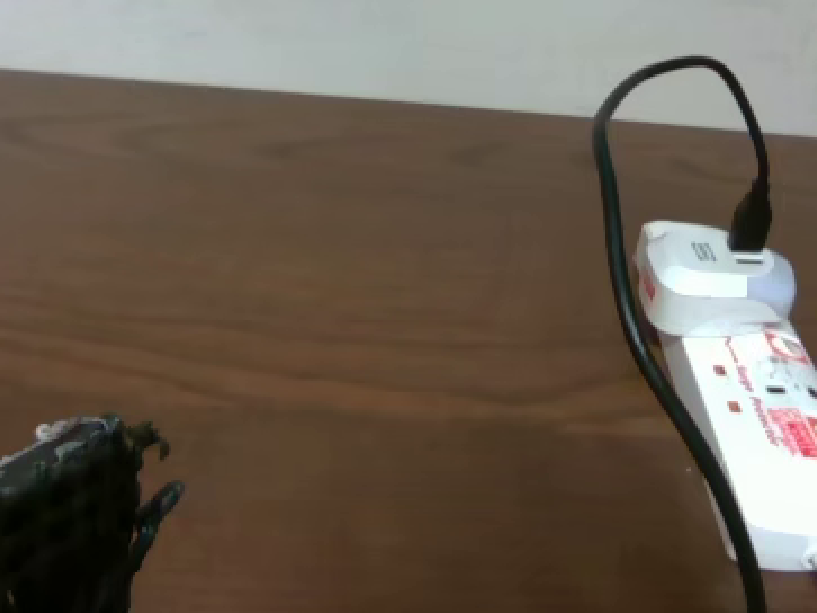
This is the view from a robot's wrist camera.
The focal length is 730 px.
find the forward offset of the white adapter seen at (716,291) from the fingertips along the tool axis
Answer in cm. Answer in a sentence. The approach depth from the fingertips to the white adapter seen at (716,291) is about 22.4 cm.
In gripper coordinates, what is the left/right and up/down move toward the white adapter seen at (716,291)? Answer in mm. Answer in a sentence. The alignment correction needed for the white adapter seen at (716,291) in the gripper's own frame is 105 mm to the right and 102 mm down.
